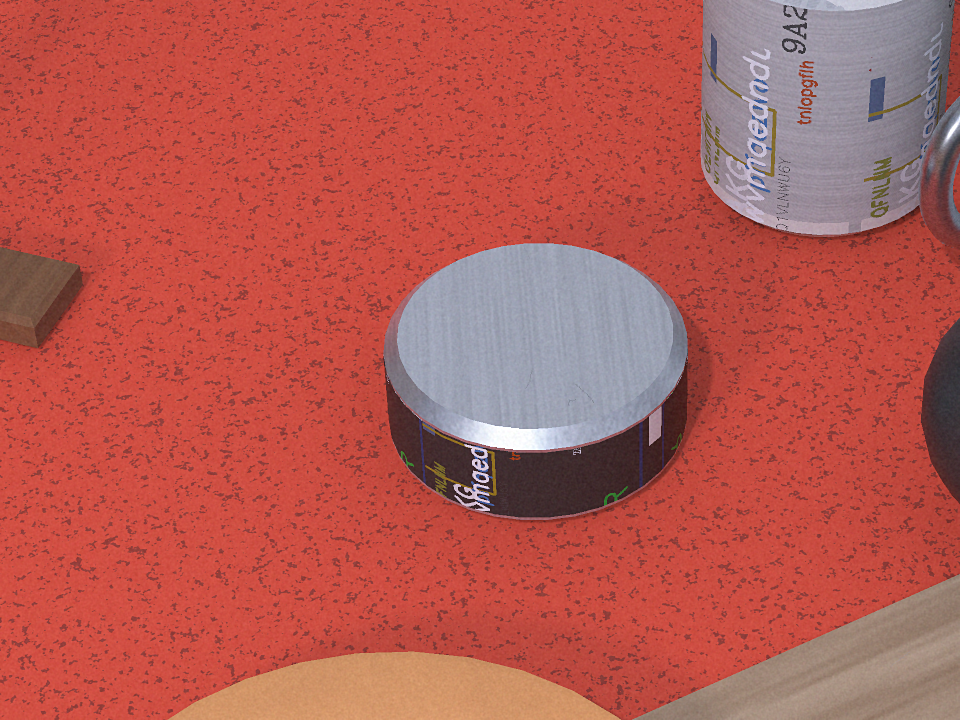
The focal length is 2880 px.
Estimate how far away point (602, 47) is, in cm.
95.7
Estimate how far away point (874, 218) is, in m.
0.872
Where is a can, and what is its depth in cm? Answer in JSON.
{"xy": [536, 381], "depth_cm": 78.8}
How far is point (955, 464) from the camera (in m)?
0.752
